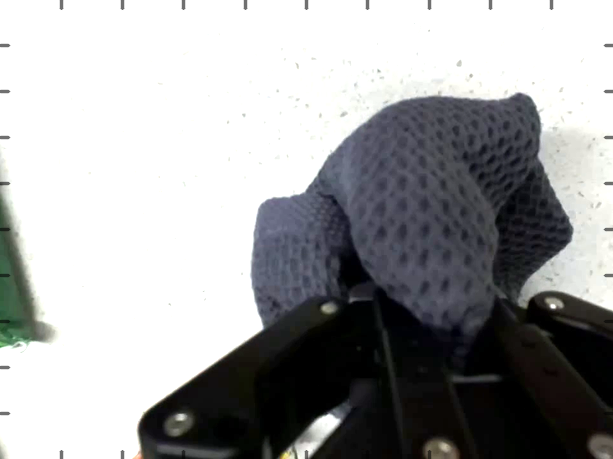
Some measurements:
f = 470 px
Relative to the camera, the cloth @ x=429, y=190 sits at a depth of 11.7 cm.
